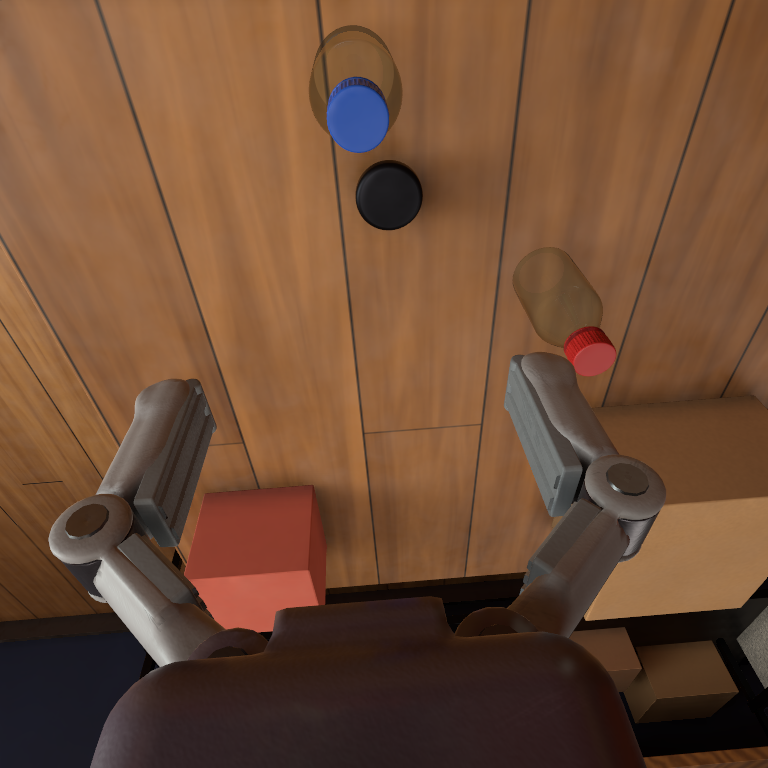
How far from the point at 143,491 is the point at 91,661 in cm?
283.4

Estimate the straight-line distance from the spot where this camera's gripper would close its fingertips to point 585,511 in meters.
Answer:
0.057

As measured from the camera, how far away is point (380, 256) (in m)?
0.449

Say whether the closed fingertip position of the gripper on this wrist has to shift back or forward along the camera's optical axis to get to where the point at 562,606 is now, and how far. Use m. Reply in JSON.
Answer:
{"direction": "back", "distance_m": 0.045}

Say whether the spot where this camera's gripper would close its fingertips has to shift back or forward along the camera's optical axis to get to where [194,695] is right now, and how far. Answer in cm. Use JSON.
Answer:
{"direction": "back", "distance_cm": 6.7}

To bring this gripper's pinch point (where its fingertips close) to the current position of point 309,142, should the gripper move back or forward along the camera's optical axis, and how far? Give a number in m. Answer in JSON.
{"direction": "forward", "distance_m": 0.265}

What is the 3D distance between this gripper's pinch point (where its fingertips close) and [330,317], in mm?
376

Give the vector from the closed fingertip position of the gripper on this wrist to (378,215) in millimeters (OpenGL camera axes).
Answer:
(2, 132, -274)

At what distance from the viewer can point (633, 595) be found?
60.1cm

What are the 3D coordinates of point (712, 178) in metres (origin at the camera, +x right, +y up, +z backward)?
(0.274, 0.171, -0.422)

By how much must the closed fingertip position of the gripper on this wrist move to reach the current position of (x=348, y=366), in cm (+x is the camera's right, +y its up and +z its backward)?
(-3.1, 1.9, -40.8)

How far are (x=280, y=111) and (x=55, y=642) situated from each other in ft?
9.335

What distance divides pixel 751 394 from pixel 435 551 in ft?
1.520

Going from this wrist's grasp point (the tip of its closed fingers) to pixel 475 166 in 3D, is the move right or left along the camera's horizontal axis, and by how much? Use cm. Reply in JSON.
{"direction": "right", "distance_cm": 7.9}

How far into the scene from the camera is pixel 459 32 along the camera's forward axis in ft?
1.133

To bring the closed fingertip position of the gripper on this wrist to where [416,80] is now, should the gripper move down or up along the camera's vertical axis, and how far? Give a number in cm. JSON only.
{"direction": "up", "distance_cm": 21.8}

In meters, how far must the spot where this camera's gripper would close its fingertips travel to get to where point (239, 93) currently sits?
0.333

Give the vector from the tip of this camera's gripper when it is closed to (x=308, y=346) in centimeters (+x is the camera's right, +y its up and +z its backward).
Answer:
(-7.0, 3.9, -38.8)

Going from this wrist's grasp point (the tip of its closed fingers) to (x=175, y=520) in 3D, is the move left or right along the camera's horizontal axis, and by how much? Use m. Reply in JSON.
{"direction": "left", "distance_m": 0.034}

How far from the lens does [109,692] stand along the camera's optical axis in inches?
86.35
